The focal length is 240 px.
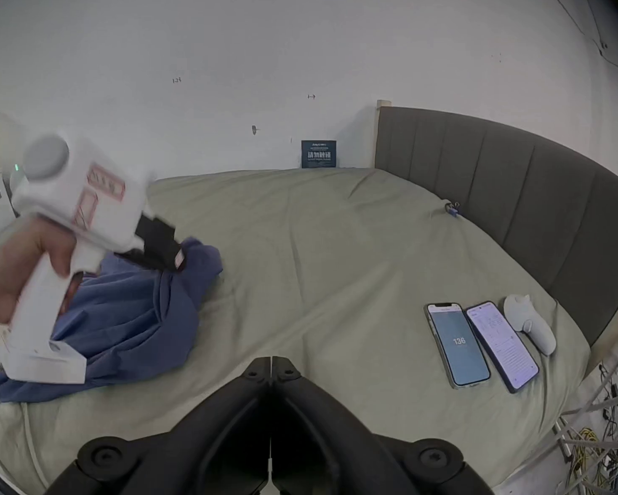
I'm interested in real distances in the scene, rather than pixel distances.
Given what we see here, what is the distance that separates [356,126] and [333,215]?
0.766 m

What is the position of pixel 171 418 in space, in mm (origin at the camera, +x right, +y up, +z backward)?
(-140, -184, -181)

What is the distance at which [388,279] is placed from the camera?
1.303 feet

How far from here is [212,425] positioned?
54mm

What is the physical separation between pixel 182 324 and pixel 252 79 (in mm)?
1069

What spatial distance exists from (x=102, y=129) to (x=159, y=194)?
0.615m

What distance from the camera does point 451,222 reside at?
0.560 metres

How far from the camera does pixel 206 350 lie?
265 mm

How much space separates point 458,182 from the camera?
1.978 feet

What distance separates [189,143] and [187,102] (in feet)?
0.669

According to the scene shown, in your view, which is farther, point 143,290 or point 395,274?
point 395,274

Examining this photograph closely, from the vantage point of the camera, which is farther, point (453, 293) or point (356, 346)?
point (453, 293)

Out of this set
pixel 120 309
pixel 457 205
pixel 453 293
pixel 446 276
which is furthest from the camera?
pixel 457 205

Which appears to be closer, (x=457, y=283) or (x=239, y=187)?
(x=457, y=283)

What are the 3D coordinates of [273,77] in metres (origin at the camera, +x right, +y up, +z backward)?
(-0.134, 0.774, -0.906)

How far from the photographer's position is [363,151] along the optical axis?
1.182 metres

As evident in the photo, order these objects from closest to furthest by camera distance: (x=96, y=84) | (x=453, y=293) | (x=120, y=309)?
(x=120, y=309)
(x=453, y=293)
(x=96, y=84)

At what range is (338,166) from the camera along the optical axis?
3.941 feet

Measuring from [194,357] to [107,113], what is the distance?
1248 millimetres

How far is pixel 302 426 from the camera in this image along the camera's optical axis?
0.207ft

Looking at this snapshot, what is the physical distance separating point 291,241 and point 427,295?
28.1 centimetres

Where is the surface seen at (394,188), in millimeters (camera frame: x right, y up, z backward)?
(288, 194, -757)

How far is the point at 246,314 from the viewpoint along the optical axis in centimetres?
32.3
